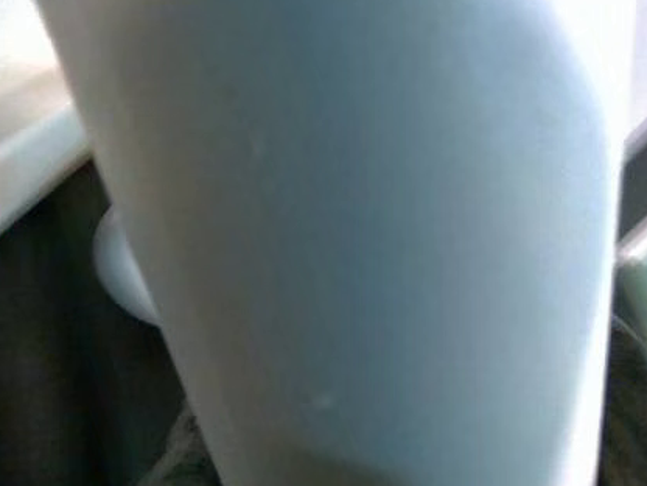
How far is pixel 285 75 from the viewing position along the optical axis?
53mm

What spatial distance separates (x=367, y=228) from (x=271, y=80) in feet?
0.050

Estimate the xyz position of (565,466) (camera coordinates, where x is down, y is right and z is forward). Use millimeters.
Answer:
(21, 23, 58)

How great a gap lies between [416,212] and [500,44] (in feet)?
0.055

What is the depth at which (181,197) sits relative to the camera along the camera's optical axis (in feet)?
0.198

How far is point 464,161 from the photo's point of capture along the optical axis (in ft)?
0.190

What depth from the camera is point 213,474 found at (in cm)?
6.1

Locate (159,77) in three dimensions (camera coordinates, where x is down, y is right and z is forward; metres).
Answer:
(-0.015, -0.014, 0.057)

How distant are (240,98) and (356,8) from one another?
12 mm

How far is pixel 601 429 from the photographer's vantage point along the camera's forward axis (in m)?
0.060

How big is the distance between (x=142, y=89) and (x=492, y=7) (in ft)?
0.105

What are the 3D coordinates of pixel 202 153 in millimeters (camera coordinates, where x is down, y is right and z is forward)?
(-8, -11, 57)

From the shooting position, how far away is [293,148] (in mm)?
56

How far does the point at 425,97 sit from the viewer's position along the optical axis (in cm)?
5.5

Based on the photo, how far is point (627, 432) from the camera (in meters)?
0.059

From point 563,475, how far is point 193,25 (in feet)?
0.171

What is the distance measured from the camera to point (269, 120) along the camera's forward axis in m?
0.055
